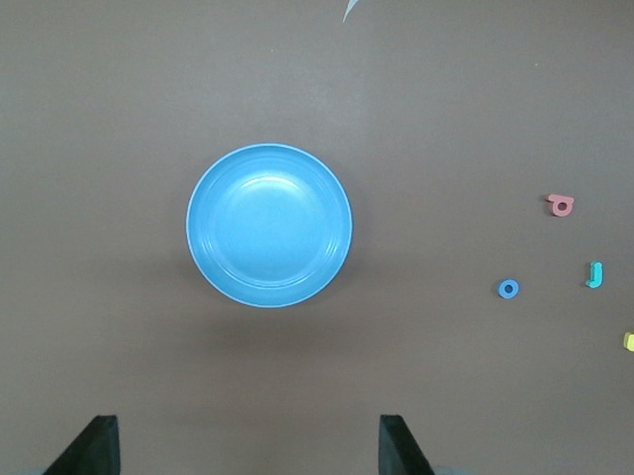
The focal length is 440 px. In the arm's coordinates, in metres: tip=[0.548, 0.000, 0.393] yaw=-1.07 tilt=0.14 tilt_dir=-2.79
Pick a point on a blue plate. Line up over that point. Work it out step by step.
Blue plate: at (268, 218)
Where the gripper would land: (276, 238)
Offset right in the image ≈ -0.010 m
Offset up in the image ≈ 0.026 m
Image right, in the arm's axes = (cos(yaw), sin(yaw)) = (cos(-1.07), sin(-1.07)) = (0.480, -0.877)
Image up, in the arm's axes = (-sin(yaw), cos(yaw)) = (0.877, 0.480)
Move = offset right × image right + offset up × image up = -0.010 × (0.480, -0.877) + 0.026 × (0.877, 0.480) = (0.018, 0.021) m
Goal = tip + move = (0.548, 0.000) + (0.018, 0.021) = (0.566, 0.021) m
Distance to move = √(0.018² + 0.021²) = 0.028 m
Lined up already (within 0.02 m)? 0.028 ≥ 0.02, so no
